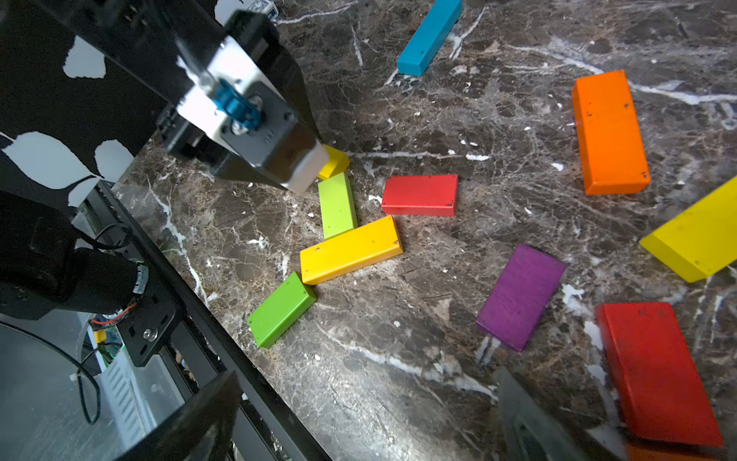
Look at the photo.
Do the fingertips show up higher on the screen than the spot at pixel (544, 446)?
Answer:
Yes.
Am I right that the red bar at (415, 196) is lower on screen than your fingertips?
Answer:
No.
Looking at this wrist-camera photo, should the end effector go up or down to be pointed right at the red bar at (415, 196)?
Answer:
Up.
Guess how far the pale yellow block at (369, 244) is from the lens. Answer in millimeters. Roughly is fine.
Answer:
214 mm.
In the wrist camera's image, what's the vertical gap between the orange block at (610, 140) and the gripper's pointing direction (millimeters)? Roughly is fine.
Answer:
65 mm up.
